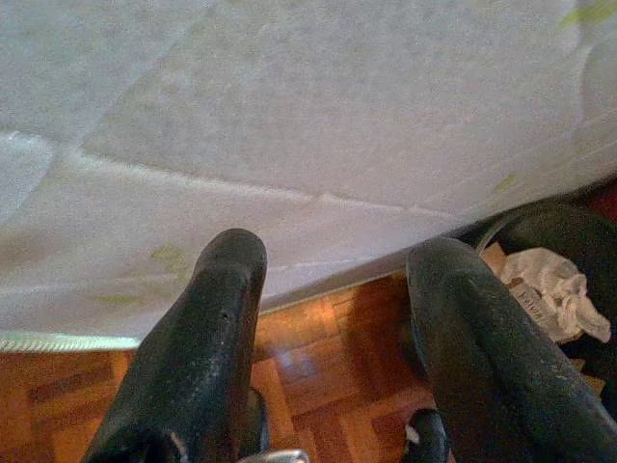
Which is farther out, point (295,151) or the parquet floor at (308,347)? I'd go with the parquet floor at (308,347).
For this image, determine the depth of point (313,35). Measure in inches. 3.8 inches from the camera.
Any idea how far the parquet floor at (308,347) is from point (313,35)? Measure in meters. About 0.634 meters, straight-line.
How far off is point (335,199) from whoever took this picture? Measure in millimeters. That's 211 millimeters.
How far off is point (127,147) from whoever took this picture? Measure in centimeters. Estimated at 11.3 centimeters.
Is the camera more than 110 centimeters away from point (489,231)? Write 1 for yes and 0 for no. 0
